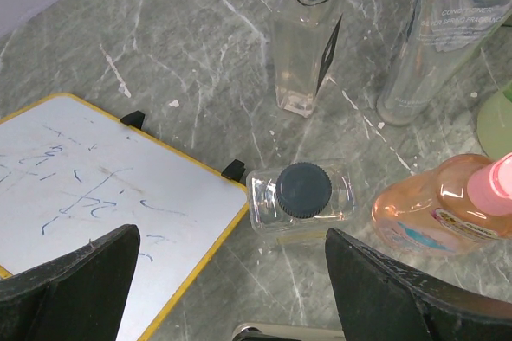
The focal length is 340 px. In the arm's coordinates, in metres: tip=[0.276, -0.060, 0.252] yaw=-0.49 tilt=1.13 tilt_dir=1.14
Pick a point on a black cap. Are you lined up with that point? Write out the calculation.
Black cap: pixel (302, 189)
Going straight down, the gripper lands at: (267, 263)
Gap right in the picture ≈ 0.033 m
Gap up in the picture ≈ 0.037 m
Picture right, in the arm's axes = (cos(yaw), sin(yaw)) = (cos(-0.49), sin(-0.49)) = (0.882, -0.471)
Picture up, in the arm's axes = (-sin(yaw), cos(yaw)) = (0.471, 0.882)
Move = gap right × picture right + gap up × picture up = 0.033 × (0.882, -0.471) + 0.037 × (0.471, 0.882) = (0.047, 0.017) m
Goal = tip + move = (0.276, -0.060) + (0.047, 0.017) = (0.323, -0.043) m
Length of the move = √(0.047² + 0.017²) = 0.050 m
Lined up (within 0.02 m)? 0.050 ≥ 0.02, so no
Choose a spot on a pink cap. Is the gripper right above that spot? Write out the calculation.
Pink cap: pixel (489, 185)
Going straight down, the gripper lands at: (267, 263)
Gap right in the picture ≈ 0.134 m
Gap up in the picture ≈ 0.031 m
Picture right, in the arm's axes = (cos(yaw), sin(yaw)) = (cos(-0.49), sin(-0.49)) = (0.882, -0.471)
Picture up, in the arm's axes = (-sin(yaw), cos(yaw)) = (0.471, 0.882)
Move = gap right × picture right + gap up × picture up = 0.134 × (0.882, -0.471) + 0.031 × (0.471, 0.882) = (0.133, -0.036) m
Goal = tip + move = (0.276, -0.060) + (0.133, -0.036) = (0.409, -0.096) m
Length of the move = √(0.133² + (-0.036)²) = 0.138 m
Lined up (within 0.02 m)? 0.138 ≥ 0.02, so no
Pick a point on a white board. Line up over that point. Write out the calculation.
White board: pixel (60, 174)
Going straight down, the gripper lands at: (267, 263)
Gap right in the picture ≈ -0.207 m
Gap up in the picture ≈ 0.087 m
Picture right, in the arm's axes = (cos(yaw), sin(yaw)) = (cos(-0.49), sin(-0.49)) = (0.882, -0.471)
Picture up, in the arm's axes = (-sin(yaw), cos(yaw)) = (0.471, 0.882)
Move = gap right × picture right + gap up × picture up = -0.207 × (0.882, -0.471) + 0.087 × (0.471, 0.882) = (-0.142, 0.174) m
Goal = tip + move = (0.276, -0.060) + (-0.142, 0.174) = (0.134, 0.114) m
Length of the move = √((-0.142)² + 0.174²) = 0.225 m
Lined up before moving (within 0.02 m)? 0.225 ≥ 0.02, so no
